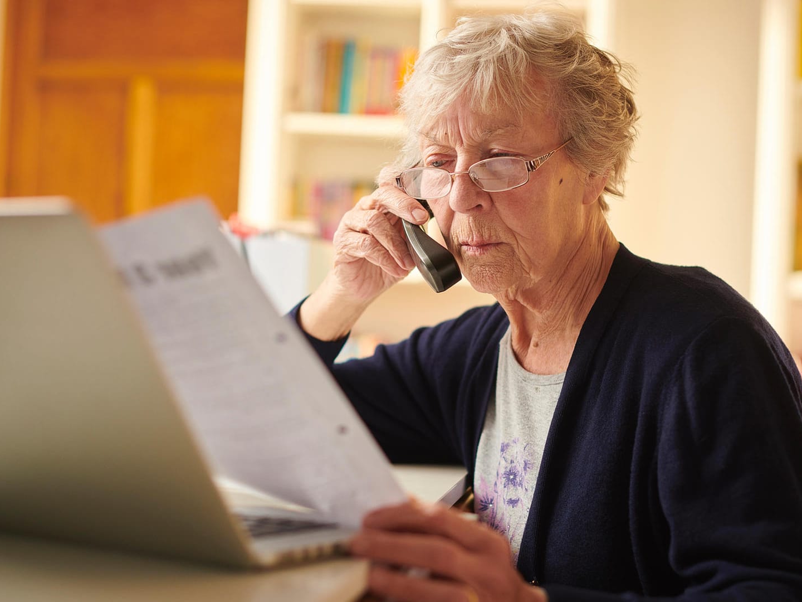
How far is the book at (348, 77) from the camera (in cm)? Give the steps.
Opposite edges: (350, 40), (344, 114)
True size: about 23.2 cm
Size in pixels = sqrt((350 - 344)^2 + (114 - 40)^2) = 74 px
Focal length: about 810 px
Distance = focal length * true size / size in pixels = 810 * 23.2 / 74 = 253.9 cm
